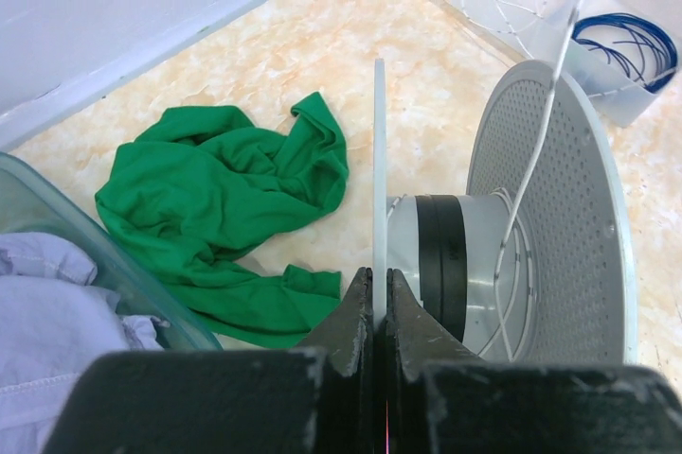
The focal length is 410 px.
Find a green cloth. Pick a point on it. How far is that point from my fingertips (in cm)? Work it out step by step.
Where the fingertips would meet: pixel (381, 280), depth ≈ 14.9 cm
Green cloth: pixel (220, 183), depth ≈ 38.1 cm
Ahead = object depth - fingertip depth = 38.1 - 14.9 = 23.2 cm
Right of the fingertips ≈ -15.1 cm
Down from the fingertips ≈ -6.0 cm
Distance = sqrt(ahead^2 + right^2 + down^2) = sqrt(23.2^2 + (-15.1)^2 + (-6.0)^2) = 28.3 cm
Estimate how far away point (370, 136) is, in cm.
45.7
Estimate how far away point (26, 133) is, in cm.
45.9
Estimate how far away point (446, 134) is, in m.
0.46
